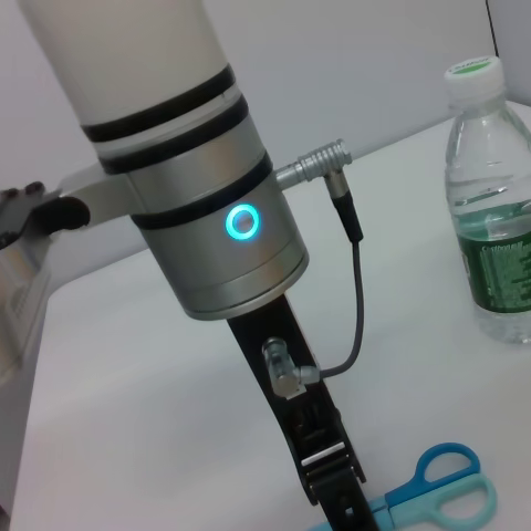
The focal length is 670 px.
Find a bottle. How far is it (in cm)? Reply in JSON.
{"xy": [499, 198], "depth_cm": 38.6}
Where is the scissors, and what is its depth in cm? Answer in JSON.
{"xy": [415, 502], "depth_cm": 34.7}
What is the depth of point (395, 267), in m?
0.572
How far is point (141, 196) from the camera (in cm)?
25.0
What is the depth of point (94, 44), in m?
0.218
